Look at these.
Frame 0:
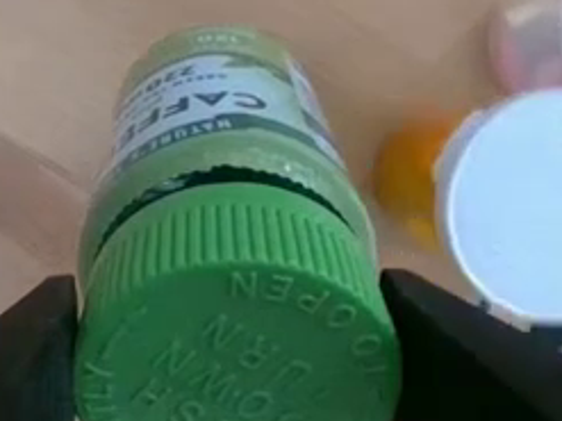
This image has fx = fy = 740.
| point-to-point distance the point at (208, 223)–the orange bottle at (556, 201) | 8.6 cm |
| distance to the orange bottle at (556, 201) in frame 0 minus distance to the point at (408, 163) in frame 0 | -4.8 cm |
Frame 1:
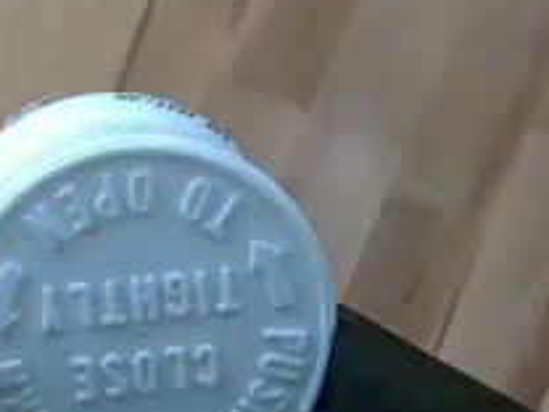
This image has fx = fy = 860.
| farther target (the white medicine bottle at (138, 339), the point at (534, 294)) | the point at (534, 294) |
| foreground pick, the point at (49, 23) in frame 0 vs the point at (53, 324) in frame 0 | the point at (53, 324) in frame 0 |
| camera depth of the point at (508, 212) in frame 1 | 40.6 cm |
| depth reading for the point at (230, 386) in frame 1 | 9.3 cm |
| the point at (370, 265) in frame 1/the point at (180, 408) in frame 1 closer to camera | the point at (180, 408) in frame 1 |
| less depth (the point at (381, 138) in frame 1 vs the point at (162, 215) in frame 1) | the point at (162, 215) in frame 1 |
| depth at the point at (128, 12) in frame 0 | 19.7 cm |
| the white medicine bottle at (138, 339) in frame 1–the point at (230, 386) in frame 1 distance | 1.1 cm |
